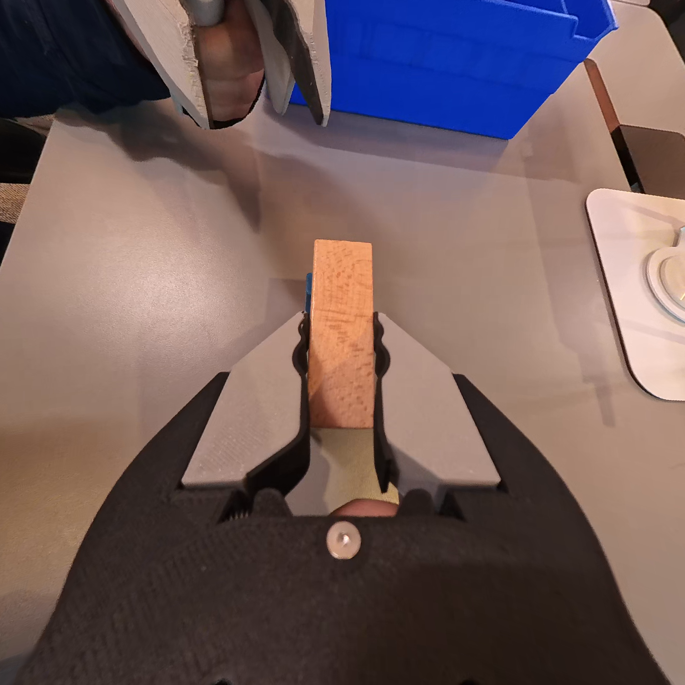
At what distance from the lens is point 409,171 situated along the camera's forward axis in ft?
0.947

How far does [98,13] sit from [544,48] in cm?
32.4

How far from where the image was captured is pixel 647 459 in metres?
0.234

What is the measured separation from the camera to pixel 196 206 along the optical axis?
24.4 cm

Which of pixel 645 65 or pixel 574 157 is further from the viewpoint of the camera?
pixel 645 65

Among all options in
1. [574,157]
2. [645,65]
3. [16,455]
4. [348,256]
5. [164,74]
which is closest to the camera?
[164,74]

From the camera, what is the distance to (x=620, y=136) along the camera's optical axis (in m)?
0.355

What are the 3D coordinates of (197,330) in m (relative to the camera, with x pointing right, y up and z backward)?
(-0.108, 0.009, -0.214)

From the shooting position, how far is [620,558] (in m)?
0.209

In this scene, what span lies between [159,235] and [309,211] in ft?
0.411

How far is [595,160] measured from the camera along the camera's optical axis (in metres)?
0.332

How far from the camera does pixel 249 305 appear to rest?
0.740ft

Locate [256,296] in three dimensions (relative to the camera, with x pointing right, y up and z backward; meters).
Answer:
(-0.068, 0.037, -0.228)

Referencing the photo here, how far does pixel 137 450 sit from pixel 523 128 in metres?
0.487

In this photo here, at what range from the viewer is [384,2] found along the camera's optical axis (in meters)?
0.210

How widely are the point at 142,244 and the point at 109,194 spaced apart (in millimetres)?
55

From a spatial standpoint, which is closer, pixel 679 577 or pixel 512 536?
pixel 512 536

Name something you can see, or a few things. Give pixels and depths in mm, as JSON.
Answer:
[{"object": "arch", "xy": [341, 333], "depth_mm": 130}, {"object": "table", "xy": [148, 278], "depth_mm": 221}]
